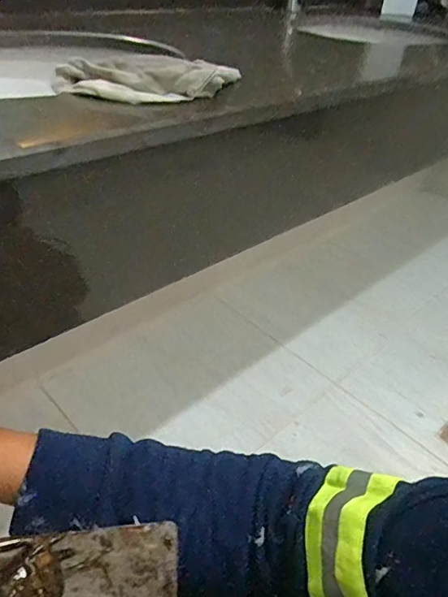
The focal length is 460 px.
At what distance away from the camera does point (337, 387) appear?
50.48 inches

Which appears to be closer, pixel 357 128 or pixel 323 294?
pixel 357 128

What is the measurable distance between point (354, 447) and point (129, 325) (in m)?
0.68

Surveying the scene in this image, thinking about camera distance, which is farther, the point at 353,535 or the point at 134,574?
the point at 353,535

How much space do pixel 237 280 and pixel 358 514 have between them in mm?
1355

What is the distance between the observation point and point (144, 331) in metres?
1.32

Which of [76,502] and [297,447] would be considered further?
[297,447]

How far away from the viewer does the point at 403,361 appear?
4.541ft

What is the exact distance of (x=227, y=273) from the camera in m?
1.62

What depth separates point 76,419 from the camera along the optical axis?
113.6cm

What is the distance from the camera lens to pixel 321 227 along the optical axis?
172.4 cm

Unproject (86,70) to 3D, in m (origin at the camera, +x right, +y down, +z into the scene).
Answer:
(-0.141, -0.234, 0.474)

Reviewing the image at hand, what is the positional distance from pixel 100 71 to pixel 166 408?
0.90m

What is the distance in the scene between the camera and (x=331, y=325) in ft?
4.76

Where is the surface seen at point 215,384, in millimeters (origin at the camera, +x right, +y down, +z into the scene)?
(-22, 237, 1269)

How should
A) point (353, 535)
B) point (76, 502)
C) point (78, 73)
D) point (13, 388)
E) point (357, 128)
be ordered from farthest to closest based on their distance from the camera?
point (357, 128) → point (13, 388) → point (78, 73) → point (76, 502) → point (353, 535)

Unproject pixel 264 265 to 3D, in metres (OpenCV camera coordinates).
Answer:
(0.158, -0.129, 1.802)

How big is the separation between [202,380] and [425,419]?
60.1cm

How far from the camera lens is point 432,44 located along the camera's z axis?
3.729 ft

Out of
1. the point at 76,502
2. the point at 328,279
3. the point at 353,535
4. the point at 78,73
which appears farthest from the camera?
the point at 328,279

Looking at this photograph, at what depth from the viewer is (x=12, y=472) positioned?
0.28 meters

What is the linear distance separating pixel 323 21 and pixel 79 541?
47.89 inches

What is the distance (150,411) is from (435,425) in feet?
2.44
